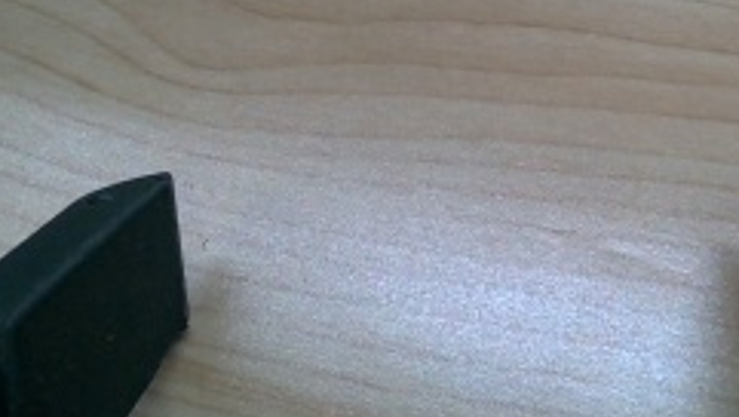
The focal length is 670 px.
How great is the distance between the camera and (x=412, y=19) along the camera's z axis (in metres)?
0.155

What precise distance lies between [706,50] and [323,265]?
3.95 inches

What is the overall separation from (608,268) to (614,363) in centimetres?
1.8

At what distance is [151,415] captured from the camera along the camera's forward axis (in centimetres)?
12.6

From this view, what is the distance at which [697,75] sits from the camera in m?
0.145

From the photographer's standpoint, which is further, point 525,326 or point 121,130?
point 121,130

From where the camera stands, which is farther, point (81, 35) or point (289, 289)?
point (81, 35)

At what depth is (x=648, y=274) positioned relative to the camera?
0.421ft

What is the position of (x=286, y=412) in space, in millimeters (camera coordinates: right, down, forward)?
(-15, 37, 124)

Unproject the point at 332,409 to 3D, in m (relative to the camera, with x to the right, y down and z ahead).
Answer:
(-0.006, 0.036, 0.124)

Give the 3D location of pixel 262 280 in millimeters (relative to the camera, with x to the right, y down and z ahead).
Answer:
(-21, 14, 134)

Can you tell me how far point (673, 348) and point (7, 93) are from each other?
151 millimetres

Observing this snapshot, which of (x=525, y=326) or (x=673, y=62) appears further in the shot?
(x=673, y=62)

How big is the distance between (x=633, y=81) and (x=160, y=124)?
10.6cm

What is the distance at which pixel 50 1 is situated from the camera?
16.6 cm

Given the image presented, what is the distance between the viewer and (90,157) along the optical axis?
14.6 centimetres

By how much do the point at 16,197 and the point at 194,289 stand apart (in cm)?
4.3

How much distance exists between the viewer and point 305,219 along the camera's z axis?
13.8cm

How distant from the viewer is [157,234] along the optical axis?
0.301 feet

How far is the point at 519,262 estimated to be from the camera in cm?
13.1

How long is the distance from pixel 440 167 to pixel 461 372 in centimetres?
4.2
